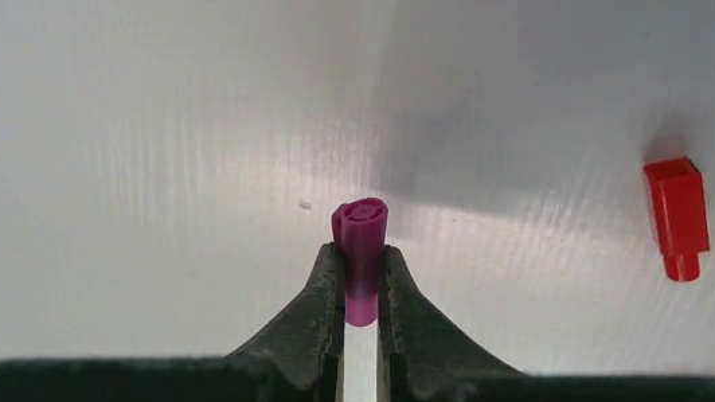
1. Always grabbing the rightmost remaining item in view, which of the magenta cap at (363,226) or the red cap at (676,214) gets picked second?
The magenta cap
2. Rotate the picture 90 degrees anticlockwise: which edge, top or bottom, is the red cap at (676,214) now closer to?
Top
